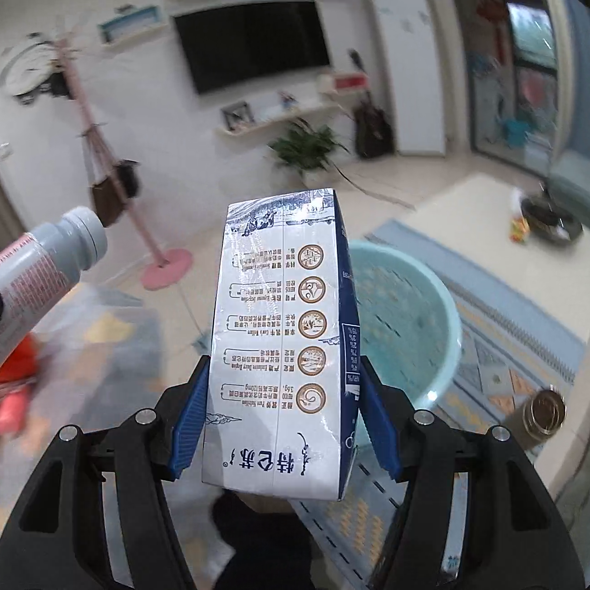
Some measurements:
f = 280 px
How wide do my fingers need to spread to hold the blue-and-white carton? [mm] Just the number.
52
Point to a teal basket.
(415, 327)
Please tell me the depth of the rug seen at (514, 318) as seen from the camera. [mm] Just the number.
474
